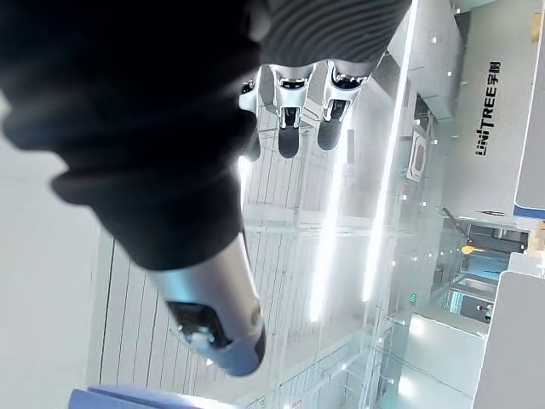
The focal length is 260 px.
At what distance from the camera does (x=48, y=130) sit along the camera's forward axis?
0.05 m

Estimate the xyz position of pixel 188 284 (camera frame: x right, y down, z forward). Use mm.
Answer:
(-20, 18, 66)

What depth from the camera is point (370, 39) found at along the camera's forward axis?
0.09m

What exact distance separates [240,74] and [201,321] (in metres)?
0.07

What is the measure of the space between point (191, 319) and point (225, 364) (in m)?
0.02

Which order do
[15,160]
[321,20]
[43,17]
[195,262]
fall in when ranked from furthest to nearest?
1. [15,160]
2. [321,20]
3. [195,262]
4. [43,17]

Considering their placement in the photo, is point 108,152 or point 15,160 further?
point 15,160

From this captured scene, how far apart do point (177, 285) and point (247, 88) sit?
0.11 metres

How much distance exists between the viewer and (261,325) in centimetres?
7.9

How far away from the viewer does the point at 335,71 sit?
125 mm

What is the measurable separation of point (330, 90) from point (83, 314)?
7.363 ft

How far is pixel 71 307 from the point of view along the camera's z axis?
5.721 feet

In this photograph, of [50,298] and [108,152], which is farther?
[50,298]

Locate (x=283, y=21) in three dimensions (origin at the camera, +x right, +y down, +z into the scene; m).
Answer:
(0.006, -0.062, 0.083)

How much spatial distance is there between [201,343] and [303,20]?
106mm

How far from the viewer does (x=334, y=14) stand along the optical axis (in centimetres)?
8.4

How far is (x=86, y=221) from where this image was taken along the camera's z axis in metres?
1.70

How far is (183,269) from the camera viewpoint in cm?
6.4

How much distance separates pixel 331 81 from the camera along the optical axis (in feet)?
0.46

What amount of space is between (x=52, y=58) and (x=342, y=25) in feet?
0.28

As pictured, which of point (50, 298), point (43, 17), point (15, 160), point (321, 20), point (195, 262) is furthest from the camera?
point (50, 298)

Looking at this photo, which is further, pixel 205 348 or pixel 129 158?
pixel 205 348

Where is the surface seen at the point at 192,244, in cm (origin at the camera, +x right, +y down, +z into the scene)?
(-1.7, 0.7, 6.0)
